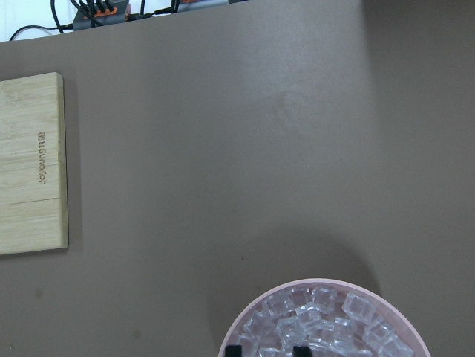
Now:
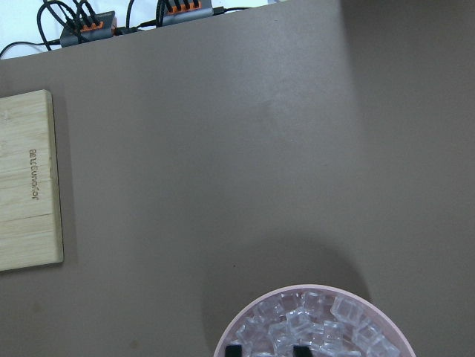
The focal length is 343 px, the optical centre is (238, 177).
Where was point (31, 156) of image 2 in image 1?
[40, 139]
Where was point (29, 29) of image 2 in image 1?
[42, 13]
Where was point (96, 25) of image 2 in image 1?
[110, 11]
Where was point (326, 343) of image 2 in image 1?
[336, 341]
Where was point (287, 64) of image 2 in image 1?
[304, 55]
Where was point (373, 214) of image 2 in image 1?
[388, 211]
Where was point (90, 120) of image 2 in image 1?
[101, 105]
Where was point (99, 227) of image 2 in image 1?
[106, 214]
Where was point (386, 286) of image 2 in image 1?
[398, 286]
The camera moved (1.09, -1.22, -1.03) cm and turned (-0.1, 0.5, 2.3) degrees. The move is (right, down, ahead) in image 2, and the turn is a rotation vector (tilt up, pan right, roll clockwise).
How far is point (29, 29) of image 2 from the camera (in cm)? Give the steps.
Match in image 1: (42, 13)
Lens distortion: small
Corrected for the turn = (42, 13) rotated by (0.1, -0.5, -2.3) degrees = (31, 20)
Parallax in y = 20 - 29 = -9 px, too small to triangulate
Estimated depth ≈ 63.3 cm
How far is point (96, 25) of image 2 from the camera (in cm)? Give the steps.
Match in image 1: (110, 11)
Lens distortion: small
Corrected for the turn = (110, 11) rotated by (0.1, -0.5, -2.3) degrees = (100, 15)
Parallax in y = 15 - 25 = -10 px
Pixels from centre = 15 - 177 = -162 px
Depth = (focal length × move down - pixels from centre × move ahead) / parallax = (343 × (-1.22) - (-162) × (-1.03)) / (-10) = (-418.46 - 166.86) / (-10) = -585.32 / (-10) = 58.5 cm
